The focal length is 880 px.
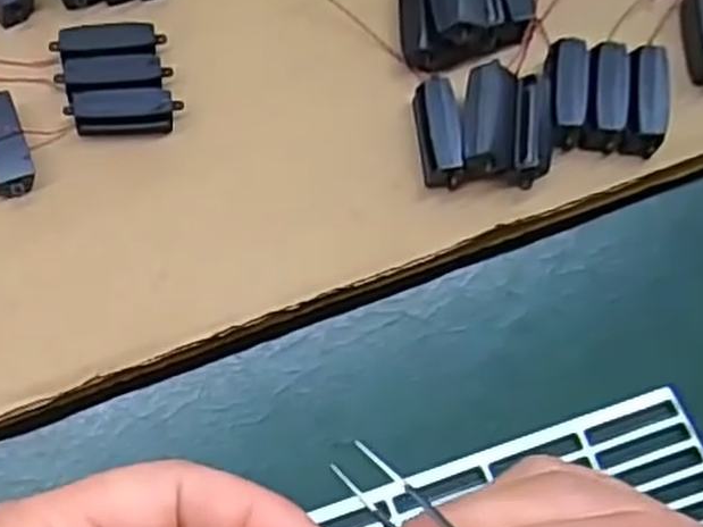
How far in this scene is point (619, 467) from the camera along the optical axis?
0.263 m

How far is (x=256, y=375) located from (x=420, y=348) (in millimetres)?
48

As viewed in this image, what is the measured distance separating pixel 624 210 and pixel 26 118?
173 mm

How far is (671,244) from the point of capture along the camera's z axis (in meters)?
0.286

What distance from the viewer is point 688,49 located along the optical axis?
0.289 metres

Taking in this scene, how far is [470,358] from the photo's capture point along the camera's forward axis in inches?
10.46

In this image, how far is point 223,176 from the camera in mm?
247

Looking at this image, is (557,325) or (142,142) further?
(557,325)

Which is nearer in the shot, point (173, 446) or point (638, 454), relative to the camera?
point (173, 446)

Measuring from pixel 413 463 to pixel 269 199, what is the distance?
0.275 ft

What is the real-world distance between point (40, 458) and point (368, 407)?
0.306 feet

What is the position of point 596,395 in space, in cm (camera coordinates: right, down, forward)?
(6.5, 3.8, 26.8)

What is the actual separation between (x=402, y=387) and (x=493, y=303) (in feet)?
0.121

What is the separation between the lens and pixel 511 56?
0.883ft

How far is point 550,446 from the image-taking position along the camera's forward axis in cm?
26.2

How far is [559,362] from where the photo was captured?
0.270 metres

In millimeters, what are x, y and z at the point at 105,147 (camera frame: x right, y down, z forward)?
(-70, -33, 244)

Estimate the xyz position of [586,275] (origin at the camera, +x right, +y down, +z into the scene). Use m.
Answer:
(0.063, 0.005, 0.277)

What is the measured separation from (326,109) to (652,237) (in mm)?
101

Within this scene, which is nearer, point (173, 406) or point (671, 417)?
point (173, 406)

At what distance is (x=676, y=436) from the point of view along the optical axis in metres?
0.268
